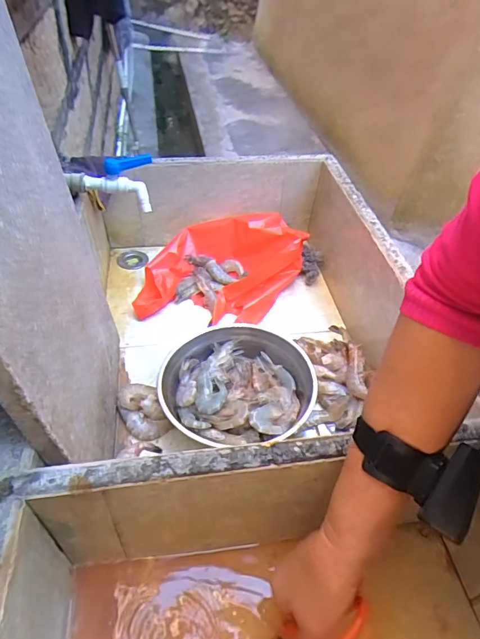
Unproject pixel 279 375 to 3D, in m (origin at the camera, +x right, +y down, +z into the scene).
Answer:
(0.062, 0.089, 0.698)

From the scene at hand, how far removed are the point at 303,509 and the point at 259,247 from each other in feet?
1.77

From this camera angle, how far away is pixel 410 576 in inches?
20.63

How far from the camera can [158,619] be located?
46.4cm

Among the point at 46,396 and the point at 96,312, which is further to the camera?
the point at 96,312

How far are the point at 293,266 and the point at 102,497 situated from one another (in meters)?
0.58

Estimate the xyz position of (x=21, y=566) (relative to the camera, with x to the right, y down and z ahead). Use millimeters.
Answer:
(-183, 207, 365)

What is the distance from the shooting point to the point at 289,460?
415 millimetres

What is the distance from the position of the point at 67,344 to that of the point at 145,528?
0.21 meters

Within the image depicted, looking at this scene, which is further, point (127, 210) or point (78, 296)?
point (127, 210)

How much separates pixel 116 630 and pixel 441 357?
42.4cm

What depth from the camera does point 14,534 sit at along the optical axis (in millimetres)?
365

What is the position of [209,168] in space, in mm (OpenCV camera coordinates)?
(-60, -301, 870)

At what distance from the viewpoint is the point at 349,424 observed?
2.074 ft

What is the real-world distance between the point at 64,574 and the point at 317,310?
1.931ft

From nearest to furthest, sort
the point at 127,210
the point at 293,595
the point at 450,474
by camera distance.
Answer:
the point at 450,474, the point at 293,595, the point at 127,210

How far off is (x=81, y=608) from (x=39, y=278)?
346 millimetres

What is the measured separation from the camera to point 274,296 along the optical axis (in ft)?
2.72

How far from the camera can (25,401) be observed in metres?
0.35

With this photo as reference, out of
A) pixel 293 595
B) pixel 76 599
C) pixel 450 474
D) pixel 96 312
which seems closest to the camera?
pixel 450 474

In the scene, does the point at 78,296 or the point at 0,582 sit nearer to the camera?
the point at 0,582

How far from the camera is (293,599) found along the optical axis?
0.37 meters

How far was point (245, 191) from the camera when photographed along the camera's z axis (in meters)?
0.93
